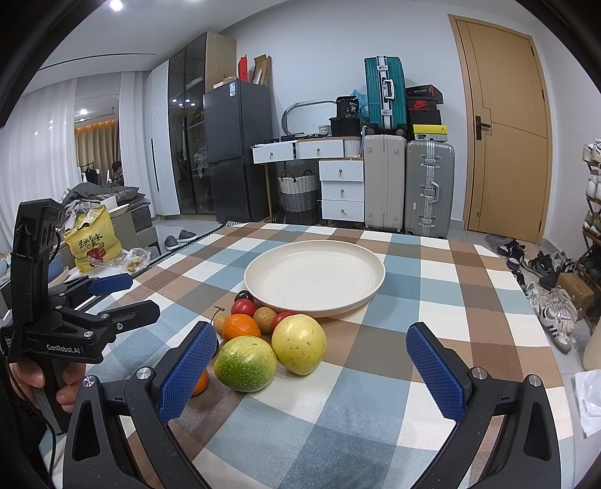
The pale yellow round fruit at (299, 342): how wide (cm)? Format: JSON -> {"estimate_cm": 5.2}
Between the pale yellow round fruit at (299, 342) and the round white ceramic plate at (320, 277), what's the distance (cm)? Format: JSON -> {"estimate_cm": 19.4}
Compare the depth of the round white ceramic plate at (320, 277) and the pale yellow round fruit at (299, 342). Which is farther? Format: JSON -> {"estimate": "round white ceramic plate"}
